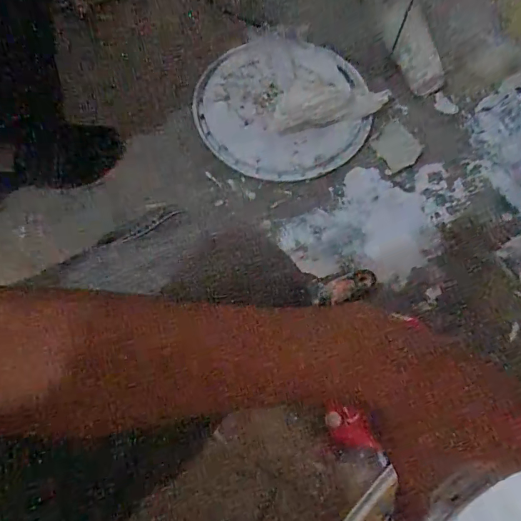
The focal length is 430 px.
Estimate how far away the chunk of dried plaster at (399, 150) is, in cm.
73.3
